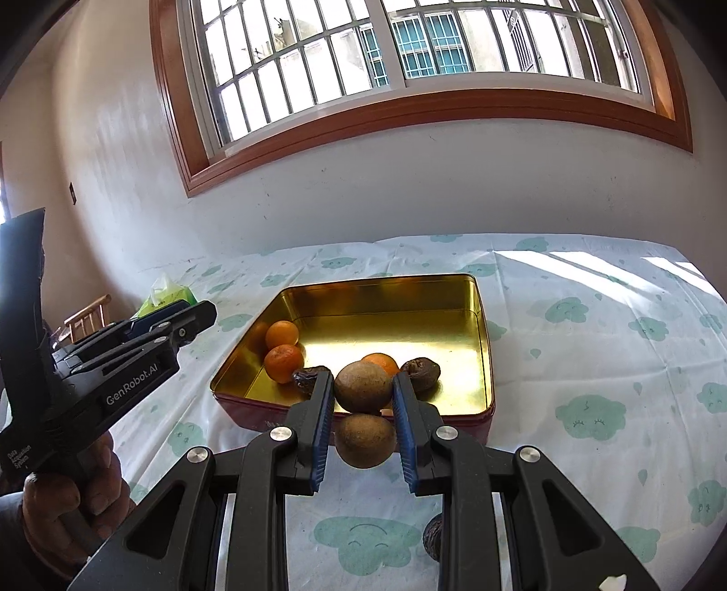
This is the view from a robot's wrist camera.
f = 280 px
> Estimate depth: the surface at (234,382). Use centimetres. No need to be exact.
It's 26 centimetres away.
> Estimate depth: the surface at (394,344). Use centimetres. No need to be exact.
It's 29 centimetres away.
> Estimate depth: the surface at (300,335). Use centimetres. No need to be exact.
It's 34 centimetres away.
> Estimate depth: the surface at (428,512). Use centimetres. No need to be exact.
It's 15 centimetres away.
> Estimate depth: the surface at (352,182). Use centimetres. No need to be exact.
It's 62 centimetres away.
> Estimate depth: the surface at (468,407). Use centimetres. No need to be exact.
It's 21 centimetres away.
